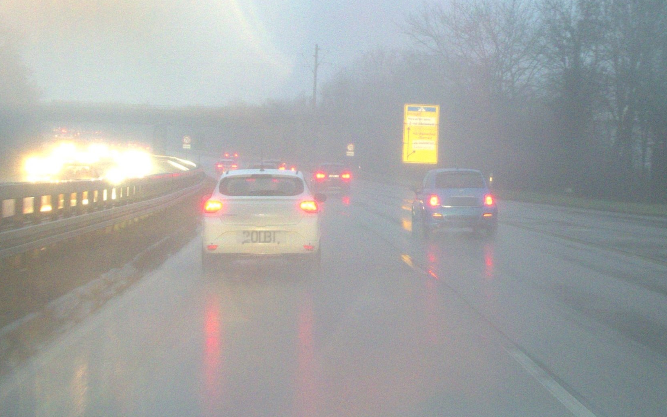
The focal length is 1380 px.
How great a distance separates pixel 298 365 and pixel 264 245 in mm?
1679

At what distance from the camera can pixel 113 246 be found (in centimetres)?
2384

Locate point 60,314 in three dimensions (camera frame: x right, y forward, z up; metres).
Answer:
(-2.65, 13.36, -1.02)

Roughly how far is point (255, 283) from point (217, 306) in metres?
0.60

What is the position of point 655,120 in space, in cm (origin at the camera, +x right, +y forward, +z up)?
(1468, 6302, 399)

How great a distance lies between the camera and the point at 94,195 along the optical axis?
78.1 ft

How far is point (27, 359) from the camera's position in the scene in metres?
10.9

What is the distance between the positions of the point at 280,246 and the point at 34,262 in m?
3.34

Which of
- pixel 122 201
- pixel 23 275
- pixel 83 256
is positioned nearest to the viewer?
pixel 23 275

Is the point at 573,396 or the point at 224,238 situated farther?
the point at 224,238

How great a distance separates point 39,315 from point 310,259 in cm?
592

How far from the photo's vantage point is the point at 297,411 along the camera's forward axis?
731 inches

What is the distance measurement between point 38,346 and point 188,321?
6.98 meters

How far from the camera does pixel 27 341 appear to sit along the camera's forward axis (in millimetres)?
11703

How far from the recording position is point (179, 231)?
18.6 meters

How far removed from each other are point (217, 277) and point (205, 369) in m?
1.22

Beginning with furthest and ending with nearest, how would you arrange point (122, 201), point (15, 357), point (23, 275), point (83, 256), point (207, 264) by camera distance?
1. point (122, 201)
2. point (83, 256)
3. point (207, 264)
4. point (23, 275)
5. point (15, 357)

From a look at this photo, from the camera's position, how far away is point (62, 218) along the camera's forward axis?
21.3m

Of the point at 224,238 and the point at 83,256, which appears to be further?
the point at 83,256

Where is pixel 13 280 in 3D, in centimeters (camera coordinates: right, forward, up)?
(-389, 1676, -87)

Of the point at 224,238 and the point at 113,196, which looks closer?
the point at 224,238

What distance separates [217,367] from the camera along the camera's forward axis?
18.5 m

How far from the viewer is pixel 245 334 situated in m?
18.6
